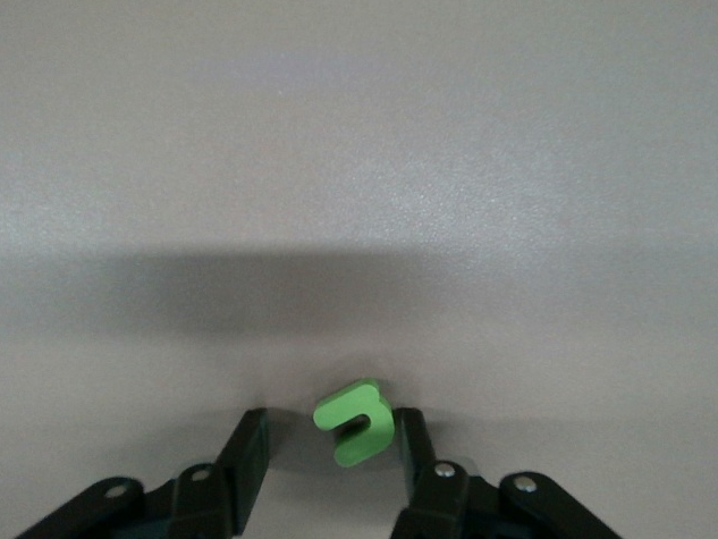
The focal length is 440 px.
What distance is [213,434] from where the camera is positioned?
15.3cm

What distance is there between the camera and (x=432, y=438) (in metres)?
0.152

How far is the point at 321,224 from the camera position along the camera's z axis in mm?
148

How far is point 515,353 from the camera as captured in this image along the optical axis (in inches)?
5.89

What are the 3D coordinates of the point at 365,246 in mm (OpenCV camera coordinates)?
(2, -8, 148)

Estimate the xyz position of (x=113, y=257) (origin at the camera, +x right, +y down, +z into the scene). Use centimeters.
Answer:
(-8.4, -0.4, 15.0)

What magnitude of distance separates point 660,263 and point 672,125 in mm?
46

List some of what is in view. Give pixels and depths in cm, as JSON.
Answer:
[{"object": "green letter", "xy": [377, 424], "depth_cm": 14.5}]

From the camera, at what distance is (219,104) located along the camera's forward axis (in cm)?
14.6

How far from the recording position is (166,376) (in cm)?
15.2

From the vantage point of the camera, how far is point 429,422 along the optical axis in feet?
0.497

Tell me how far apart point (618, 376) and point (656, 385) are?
1.4 cm

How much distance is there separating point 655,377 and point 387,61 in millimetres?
141

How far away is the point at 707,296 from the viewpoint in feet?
0.484

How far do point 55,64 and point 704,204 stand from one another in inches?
8.78
